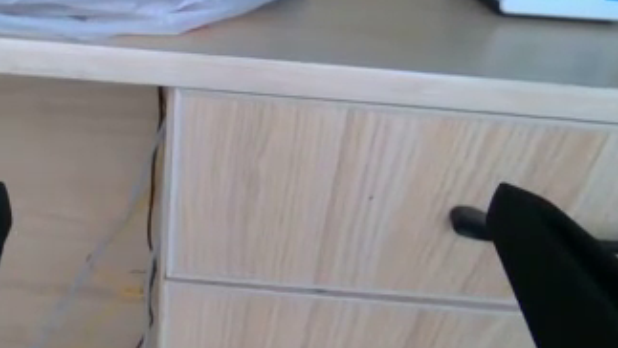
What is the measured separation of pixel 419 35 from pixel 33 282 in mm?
818

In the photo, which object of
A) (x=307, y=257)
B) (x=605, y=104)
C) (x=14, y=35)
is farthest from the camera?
(x=307, y=257)

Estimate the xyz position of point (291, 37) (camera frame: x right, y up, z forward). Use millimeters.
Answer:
(-10, 73, 341)

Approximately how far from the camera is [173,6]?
314mm

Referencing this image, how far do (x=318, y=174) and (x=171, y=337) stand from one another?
171 mm

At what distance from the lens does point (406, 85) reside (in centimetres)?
32.3

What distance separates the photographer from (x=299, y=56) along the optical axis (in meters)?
0.32

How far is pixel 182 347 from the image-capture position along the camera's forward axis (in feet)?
1.42

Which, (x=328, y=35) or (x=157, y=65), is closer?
(x=157, y=65)

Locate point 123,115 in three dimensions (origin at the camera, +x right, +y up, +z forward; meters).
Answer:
(-0.250, 0.079, 0.811)

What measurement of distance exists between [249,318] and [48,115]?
528 millimetres

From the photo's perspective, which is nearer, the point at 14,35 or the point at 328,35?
the point at 14,35

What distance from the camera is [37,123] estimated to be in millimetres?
810

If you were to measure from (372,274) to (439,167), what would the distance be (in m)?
0.09

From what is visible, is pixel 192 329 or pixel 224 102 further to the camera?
pixel 192 329

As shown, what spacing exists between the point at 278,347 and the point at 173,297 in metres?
0.09

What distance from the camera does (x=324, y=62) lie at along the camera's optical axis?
0.32 m

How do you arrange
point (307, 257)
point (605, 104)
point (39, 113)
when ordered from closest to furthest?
1. point (605, 104)
2. point (307, 257)
3. point (39, 113)

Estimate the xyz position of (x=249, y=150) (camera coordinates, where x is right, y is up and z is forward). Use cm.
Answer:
(-3.3, 1.3, 34.4)

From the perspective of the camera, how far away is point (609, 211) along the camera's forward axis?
388mm

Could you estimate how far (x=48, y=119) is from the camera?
0.81 m

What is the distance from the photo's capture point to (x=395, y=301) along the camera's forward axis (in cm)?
41.8

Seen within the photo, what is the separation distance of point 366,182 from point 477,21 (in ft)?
0.42
